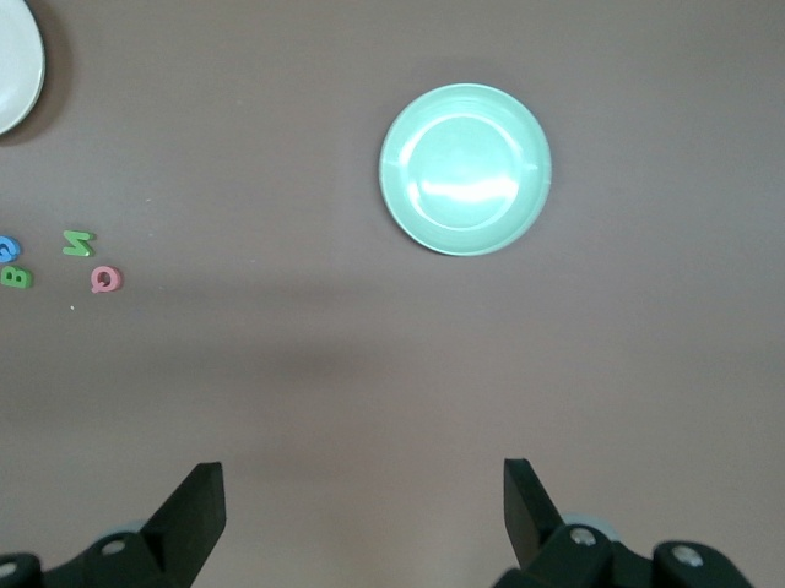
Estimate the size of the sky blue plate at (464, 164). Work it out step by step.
Physical size ≈ 19.7 cm
Edges: (464, 83), (464, 255)
Size in pixels = 255 − 83 = 172 px
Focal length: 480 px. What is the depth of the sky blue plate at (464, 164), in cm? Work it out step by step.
Depth = focal length × physical size / size in pixels = 480 × 19.7 / 172 = 55.0 cm
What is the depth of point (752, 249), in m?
0.586
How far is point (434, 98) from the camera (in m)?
0.544
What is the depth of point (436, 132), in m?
0.561
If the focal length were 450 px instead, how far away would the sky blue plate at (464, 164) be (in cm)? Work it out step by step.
Depth = focal length × physical size / size in pixels = 450 × 19.7 / 172 = 51.5 cm
